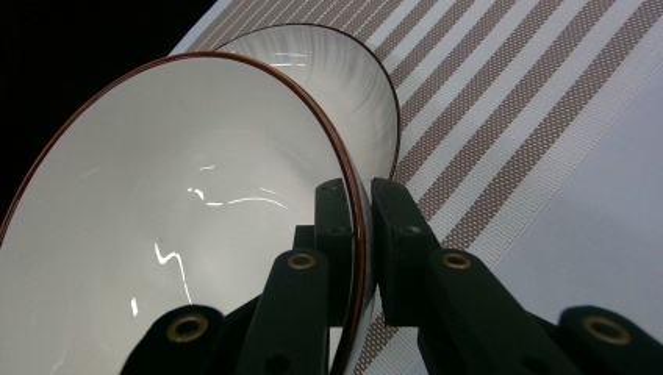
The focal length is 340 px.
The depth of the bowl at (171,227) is 18.3 centimeters.
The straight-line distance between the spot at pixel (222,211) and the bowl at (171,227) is 2.9 centimeters.
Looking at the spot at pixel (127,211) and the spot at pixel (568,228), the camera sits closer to the spot at pixel (568,228).
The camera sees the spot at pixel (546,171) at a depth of 16.4 centimeters.
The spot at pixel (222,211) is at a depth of 18.4 centimeters.
